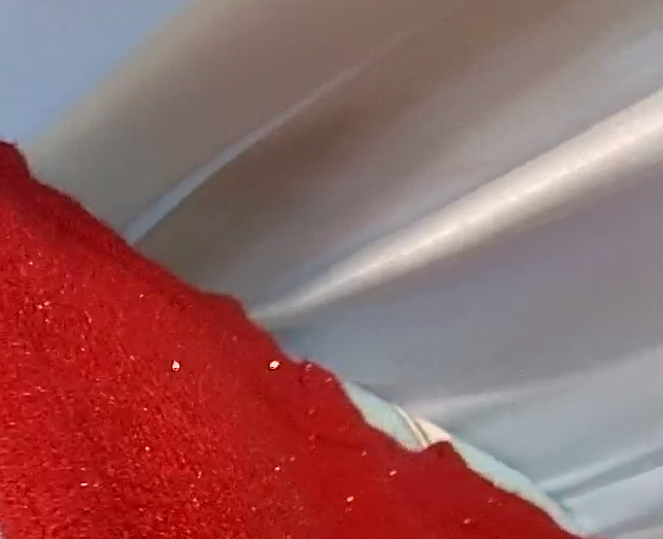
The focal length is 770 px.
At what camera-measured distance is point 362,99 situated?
1.063 ft

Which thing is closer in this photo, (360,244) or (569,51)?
(569,51)

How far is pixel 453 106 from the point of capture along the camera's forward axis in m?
0.335

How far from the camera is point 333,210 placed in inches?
14.54

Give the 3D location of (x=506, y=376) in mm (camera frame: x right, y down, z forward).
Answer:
(114, 66, 486)

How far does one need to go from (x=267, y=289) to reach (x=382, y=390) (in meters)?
0.123

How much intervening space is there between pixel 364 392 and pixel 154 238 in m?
0.174

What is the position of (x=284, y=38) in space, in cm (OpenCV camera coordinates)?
(-1.6, -8.9, 28.7)

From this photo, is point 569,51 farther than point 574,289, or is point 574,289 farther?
point 574,289

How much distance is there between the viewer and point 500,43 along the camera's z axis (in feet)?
1.019

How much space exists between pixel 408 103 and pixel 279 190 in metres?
0.073

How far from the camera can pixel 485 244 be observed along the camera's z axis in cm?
37.2

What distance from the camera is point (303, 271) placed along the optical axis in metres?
0.391

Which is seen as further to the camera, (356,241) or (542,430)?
(542,430)

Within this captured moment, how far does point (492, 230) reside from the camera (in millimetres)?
363

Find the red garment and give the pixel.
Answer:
(152,456)

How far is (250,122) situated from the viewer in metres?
0.320

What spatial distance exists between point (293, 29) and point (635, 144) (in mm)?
157
